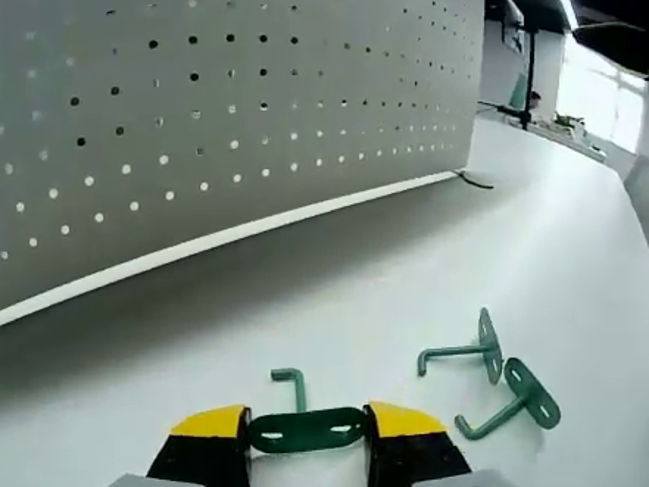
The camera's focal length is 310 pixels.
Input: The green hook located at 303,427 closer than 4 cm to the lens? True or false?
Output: false
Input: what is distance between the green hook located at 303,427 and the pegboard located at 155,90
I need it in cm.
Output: 19 cm
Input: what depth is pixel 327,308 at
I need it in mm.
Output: 180 mm
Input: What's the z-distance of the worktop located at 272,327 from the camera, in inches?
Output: 6 in
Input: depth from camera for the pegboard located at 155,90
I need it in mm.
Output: 153 mm
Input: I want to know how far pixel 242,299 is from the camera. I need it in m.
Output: 0.18 m
